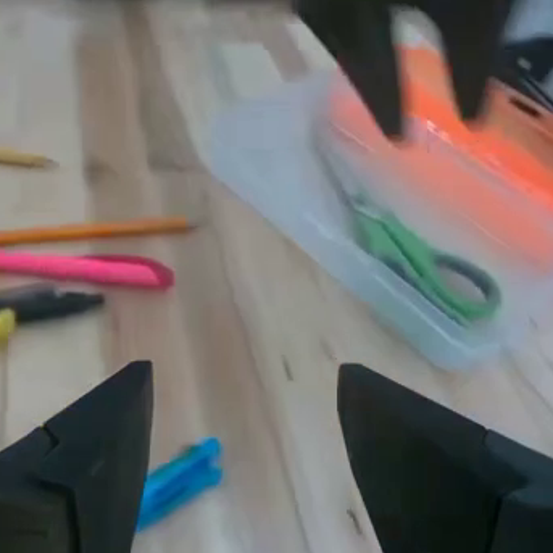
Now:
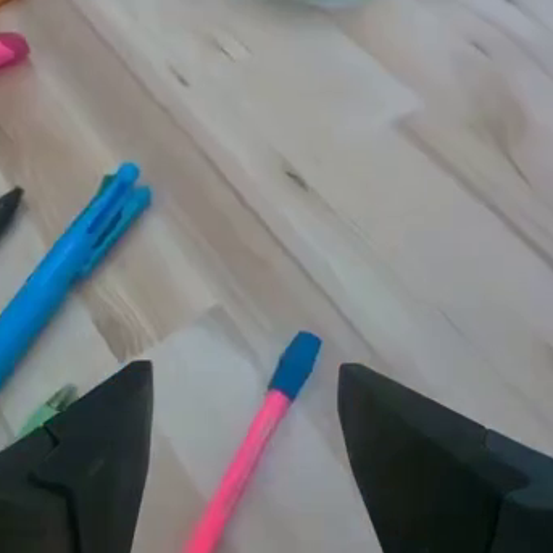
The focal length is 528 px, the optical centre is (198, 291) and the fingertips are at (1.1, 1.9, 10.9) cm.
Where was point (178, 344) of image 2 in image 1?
out of view
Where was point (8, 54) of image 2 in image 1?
[153, 280]
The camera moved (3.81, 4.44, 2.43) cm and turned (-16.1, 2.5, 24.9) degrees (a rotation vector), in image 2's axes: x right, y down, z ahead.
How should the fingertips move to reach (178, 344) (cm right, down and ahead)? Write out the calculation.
Match in image 1: out of view, so can't triangulate
Depth by eye ≈ 19.4 cm
Right of the camera = (x - centre x) * depth / focal length = (178 - 198) * 19.4 / 528 = -0.7 cm
Down from the camera = (y - centre y) * depth / focal length = (344 - 291) * 19.4 / 528 = 1.9 cm
From the fingertips = (right, down, depth) - fingertips = (-0.7, 1.9, 19.4) - (1.1, 1.9, 10.9) = (-1.8, 0.0, 8.5) cm
Would closing now pinch that exact spot? no
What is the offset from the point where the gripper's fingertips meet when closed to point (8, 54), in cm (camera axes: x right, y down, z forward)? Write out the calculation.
Match in image 1: (153, 280)
Lens distortion: small
Without the rotation = (153, 280) rotated by (16.1, -2.5, -24.9) degrees = (95, 158)
Shift in y = 158 - 54 = 104 px
Pixels from centre = 158 - 291 = -133 px
Depth = (focal length * move down - pixels from centre * move ahead) / shift = (528 * 4.44 - (-133) * 2.43) / 104 = (2344.32 - (-323.19)) / 104 = 2667.51 / 104 = 25.6 cm
Right of the camera = (x - centre x) * depth / focal length = (8 - 198) * 25.6 / 528 = -9.2 cm
Down from the camera = (y - centre y) * depth / focal length = (54 - 291) * 25.6 / 528 = -11.5 cm
From the fingertips = (right, down, depth) - fingertips = (-9.2, -11.5, 25.6) - (1.1, 1.9, 10.9) = (-10.3, -13.4, 14.7) cm
Would closing now pinch that exact spot? no
